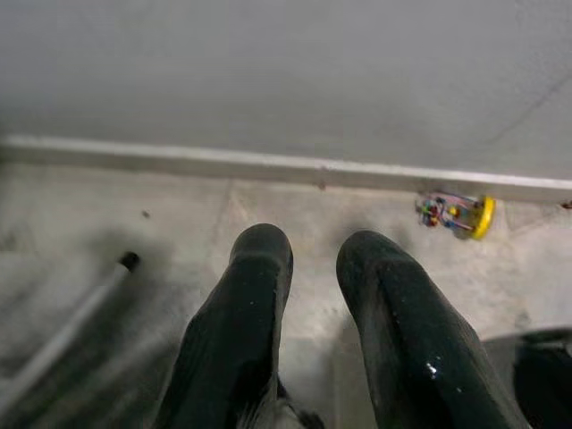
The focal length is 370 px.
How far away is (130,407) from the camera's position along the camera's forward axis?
0.608 metres

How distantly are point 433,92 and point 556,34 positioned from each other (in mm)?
121

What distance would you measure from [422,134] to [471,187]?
0.231 m

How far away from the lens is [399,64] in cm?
38.2

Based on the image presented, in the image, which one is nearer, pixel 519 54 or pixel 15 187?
pixel 519 54

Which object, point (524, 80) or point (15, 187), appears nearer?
point (524, 80)

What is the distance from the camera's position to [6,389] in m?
0.482

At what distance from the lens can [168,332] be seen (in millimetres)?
638

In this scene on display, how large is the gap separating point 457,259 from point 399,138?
30.2cm

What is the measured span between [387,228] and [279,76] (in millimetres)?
401

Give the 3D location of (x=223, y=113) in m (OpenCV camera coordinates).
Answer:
(-0.092, -0.138, 0.499)

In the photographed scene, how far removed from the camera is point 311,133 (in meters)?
0.541

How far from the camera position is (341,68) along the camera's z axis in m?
0.393

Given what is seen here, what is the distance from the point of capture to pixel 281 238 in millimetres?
99

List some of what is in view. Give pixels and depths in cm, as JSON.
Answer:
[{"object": "white skirting", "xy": [179, 160], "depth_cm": 64.9}]

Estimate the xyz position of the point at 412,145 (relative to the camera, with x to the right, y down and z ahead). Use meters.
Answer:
(0.188, -0.106, 0.557)

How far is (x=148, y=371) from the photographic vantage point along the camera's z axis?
2.040 ft

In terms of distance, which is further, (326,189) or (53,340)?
(326,189)
